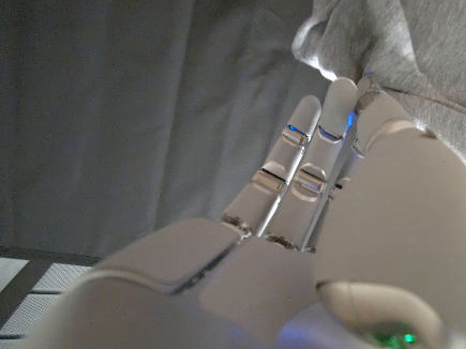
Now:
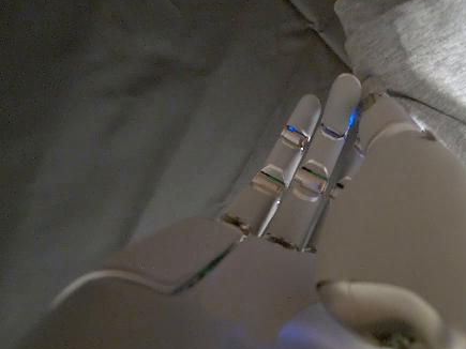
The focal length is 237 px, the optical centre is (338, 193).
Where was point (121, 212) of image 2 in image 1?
[260, 144]
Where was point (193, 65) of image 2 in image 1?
[288, 52]
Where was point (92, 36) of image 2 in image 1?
[244, 48]
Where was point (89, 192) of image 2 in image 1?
[246, 134]
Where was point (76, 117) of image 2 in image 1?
[239, 92]
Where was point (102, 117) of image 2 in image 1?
[250, 90]
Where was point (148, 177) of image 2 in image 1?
[271, 122]
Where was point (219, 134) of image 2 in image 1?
[304, 91]
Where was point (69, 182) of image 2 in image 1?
[238, 129]
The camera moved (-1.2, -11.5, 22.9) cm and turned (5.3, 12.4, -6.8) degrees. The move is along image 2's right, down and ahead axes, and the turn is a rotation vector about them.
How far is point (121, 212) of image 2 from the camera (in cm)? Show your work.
In image 1: (260, 144)
Lens distortion: small
Corrected for the turn = (260, 144) rotated by (-5.3, -12.4, 6.8) degrees = (206, 150)
Disparity in x = 206 - 121 = 85 px
Pixels from centre = 206 - 338 = -132 px
Depth = (focal length * move right - pixels from centre * move ahead) / disparity = (237 * (-1.2) - (-132) * 22.9) / 85 = (-284.4 - (-3022.8)) / 85 = 2738.4 / 85 = 32.2 cm
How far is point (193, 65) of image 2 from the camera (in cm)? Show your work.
In image 1: (288, 52)
Lens distortion: small, but non-square pixels can throw off triangulation
Depth by eye ≈ 29.8 cm
